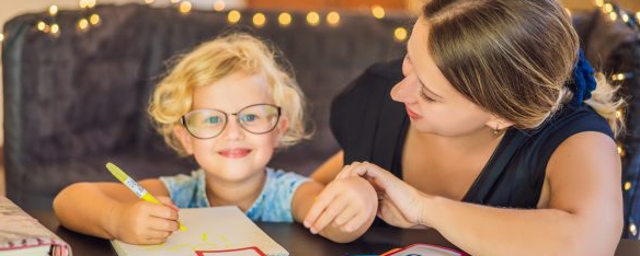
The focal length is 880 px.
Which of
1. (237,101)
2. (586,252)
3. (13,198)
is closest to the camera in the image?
(586,252)

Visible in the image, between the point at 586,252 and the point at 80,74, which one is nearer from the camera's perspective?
the point at 586,252

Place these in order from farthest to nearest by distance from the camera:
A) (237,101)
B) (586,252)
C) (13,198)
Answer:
(13,198)
(237,101)
(586,252)

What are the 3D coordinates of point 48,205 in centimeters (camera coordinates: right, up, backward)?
(-68, -19, -220)

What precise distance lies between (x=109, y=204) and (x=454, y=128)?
55cm

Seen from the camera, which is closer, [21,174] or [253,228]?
[253,228]

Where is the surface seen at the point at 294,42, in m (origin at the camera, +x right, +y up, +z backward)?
(-0.07, 0.24, -2.46)

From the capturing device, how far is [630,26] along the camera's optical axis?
6.26 ft

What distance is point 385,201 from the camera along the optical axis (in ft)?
4.36

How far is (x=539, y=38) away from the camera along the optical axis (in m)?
1.30

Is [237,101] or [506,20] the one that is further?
[237,101]

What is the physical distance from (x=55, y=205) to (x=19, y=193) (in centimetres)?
83

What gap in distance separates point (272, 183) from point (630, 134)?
756 millimetres

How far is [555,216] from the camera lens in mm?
1219

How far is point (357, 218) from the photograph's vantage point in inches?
48.6

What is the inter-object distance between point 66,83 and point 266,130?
916 mm

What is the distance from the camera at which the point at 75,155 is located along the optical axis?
7.69 feet

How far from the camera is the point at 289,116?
173cm

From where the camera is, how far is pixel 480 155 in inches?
61.2

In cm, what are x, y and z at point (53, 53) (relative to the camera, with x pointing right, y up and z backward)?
(-67, 19, -220)

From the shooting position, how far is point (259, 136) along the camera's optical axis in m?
1.55

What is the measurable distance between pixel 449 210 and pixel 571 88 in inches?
13.7

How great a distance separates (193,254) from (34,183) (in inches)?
44.8
